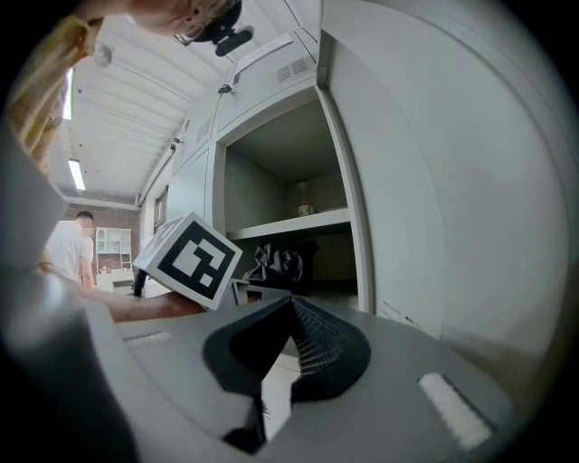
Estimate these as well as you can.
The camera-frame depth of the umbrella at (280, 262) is 24.0 centimeters.
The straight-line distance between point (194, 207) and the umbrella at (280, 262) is 24.2 centimeters.
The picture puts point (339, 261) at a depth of 50.8 centimeters.
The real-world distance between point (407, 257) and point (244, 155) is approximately 42.5 centimeters.
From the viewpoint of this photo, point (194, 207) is 28.4 centimeters away.
